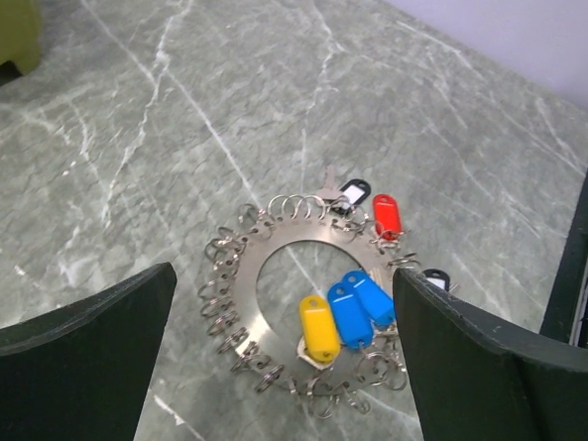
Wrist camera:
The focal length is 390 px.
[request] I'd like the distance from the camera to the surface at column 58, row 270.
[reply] 0.251 metres
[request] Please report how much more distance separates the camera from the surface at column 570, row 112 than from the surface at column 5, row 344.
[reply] 0.442 metres
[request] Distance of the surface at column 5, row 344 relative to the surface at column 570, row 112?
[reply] 0.636 metres
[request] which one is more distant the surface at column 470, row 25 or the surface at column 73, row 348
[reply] the surface at column 470, row 25
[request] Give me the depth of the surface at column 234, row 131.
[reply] 0.361 metres
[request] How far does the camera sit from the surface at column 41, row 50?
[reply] 0.356 metres
